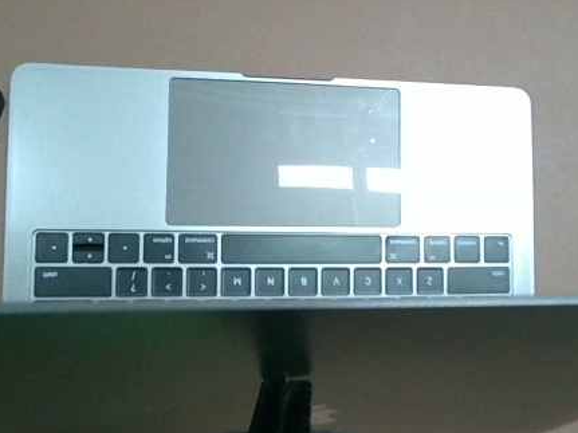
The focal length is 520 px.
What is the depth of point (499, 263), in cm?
31.5
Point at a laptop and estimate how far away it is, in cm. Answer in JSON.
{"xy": [164, 184], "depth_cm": 28.9}
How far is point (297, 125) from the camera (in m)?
0.303
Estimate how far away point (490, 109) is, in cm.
32.2
